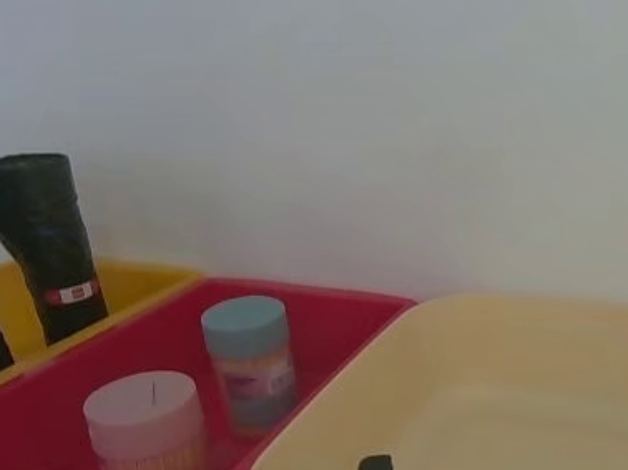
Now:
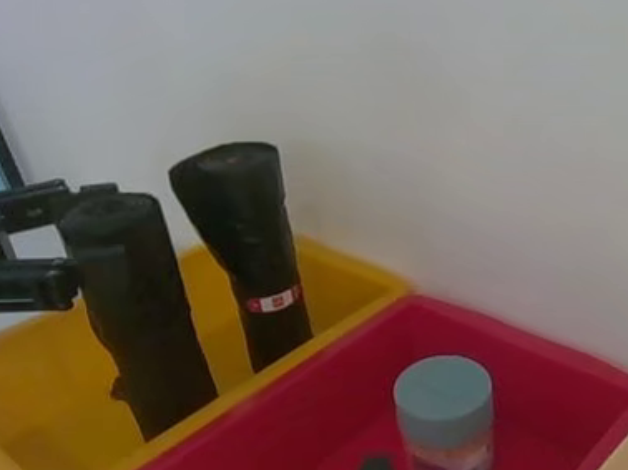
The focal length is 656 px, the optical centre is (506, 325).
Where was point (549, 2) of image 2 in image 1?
[285, 19]
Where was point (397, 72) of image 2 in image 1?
[169, 87]
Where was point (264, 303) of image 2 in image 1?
[64, 294]
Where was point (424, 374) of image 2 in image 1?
[224, 307]
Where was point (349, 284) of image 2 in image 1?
[143, 283]
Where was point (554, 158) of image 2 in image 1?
[308, 137]
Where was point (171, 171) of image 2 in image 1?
out of view
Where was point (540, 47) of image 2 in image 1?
[284, 53]
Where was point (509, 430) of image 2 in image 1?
[306, 372]
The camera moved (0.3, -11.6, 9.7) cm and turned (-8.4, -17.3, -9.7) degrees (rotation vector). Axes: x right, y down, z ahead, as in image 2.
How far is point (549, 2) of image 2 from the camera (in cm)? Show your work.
Match in image 1: (285, 19)
Lens distortion: small
With the camera's turn undone = (285, 19) rotated by (8.4, 17.3, 9.7) degrees = (545, -109)
Shift in y = -109 − 2 = -111 px
Pixels from centre = -109 − 325 = -434 px
Depth = (focal length × move down − pixels from centre × move ahead) / shift = (656 × (-11.6) − (-434) × 9.7) / (-111) = (-7609.6 − (-4209.8)) / (-111) = -3399.8 / (-111) = 30.6 cm
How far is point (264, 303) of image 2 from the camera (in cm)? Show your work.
Match in image 1: (64, 294)
Lens distortion: too large to triangulate
Estimated depth ≈ 40.1 cm
